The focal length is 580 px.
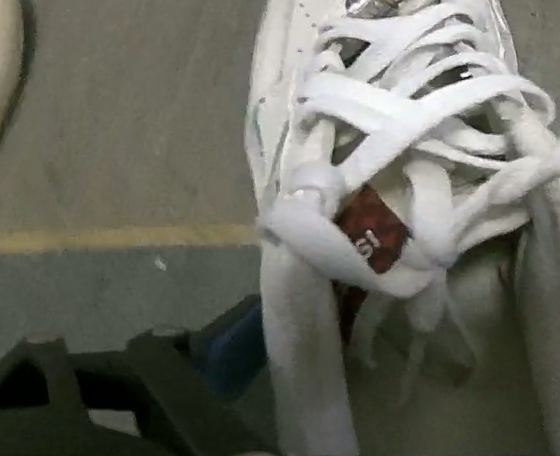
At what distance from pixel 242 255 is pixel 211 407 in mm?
156

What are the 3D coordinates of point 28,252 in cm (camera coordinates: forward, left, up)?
(26.6, 12.6, -1.5)

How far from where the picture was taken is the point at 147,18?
0.284m

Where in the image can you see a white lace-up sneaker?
[385, 56]

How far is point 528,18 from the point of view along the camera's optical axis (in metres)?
0.225

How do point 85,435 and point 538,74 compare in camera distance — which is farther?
point 538,74

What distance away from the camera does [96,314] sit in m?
0.246

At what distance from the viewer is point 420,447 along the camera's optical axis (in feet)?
0.562

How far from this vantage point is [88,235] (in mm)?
258

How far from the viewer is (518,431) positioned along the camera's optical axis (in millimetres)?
164

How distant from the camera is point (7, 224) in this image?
275 millimetres

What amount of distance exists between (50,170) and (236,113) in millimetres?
104

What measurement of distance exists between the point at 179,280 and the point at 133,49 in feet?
0.401

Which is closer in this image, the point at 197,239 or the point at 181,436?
the point at 181,436

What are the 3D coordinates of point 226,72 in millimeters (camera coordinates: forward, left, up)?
(260, 26, 70)

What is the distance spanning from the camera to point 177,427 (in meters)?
0.071

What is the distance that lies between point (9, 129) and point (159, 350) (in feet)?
0.799

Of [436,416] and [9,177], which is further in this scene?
[9,177]
